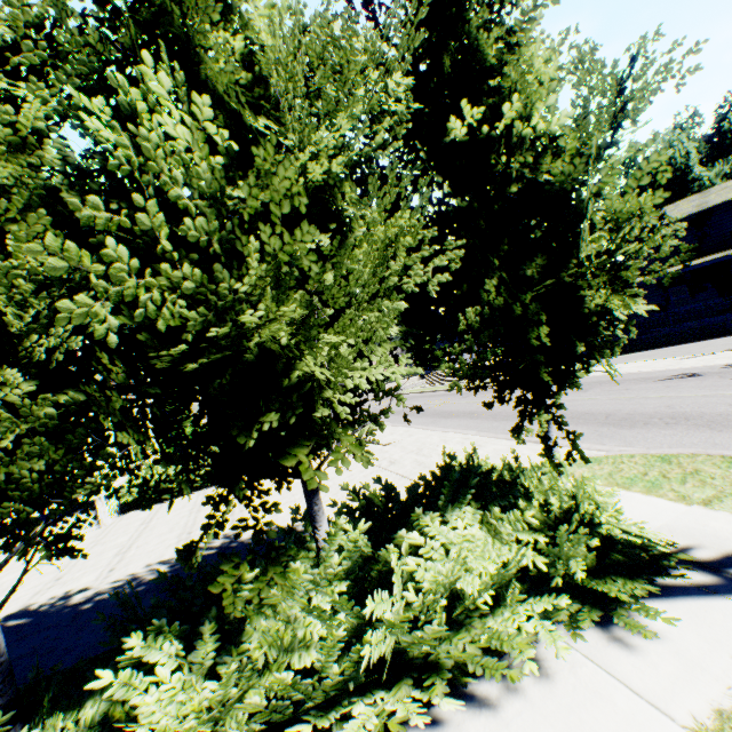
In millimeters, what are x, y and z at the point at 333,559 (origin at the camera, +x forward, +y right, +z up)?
(3168, -282, -1678)

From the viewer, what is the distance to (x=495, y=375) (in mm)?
3873

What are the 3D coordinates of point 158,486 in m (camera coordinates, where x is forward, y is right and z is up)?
(2.41, -1.37, -0.79)

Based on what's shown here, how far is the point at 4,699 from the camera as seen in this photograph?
2.62m

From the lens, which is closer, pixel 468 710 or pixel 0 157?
pixel 0 157

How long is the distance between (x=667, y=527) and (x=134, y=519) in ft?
45.8

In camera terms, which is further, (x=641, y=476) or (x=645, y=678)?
(x=641, y=476)

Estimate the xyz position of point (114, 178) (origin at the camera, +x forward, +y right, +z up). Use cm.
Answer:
(285, -195, 145)

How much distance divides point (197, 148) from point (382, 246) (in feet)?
4.45

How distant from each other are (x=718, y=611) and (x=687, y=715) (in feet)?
3.72

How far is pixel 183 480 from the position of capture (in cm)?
229

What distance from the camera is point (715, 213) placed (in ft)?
80.4

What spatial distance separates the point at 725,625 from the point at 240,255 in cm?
490

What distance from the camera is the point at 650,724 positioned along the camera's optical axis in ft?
7.71

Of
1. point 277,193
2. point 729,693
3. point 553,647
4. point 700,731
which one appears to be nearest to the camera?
point 277,193

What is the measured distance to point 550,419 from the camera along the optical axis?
148 inches

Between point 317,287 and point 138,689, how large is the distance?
10.1 ft

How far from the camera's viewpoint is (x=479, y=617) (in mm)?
3449

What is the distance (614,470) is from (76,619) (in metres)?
9.34

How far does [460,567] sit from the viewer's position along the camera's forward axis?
3.17 meters

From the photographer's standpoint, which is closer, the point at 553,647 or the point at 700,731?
the point at 700,731

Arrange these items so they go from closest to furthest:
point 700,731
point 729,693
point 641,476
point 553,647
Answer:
point 700,731, point 729,693, point 553,647, point 641,476

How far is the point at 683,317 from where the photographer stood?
26625 mm
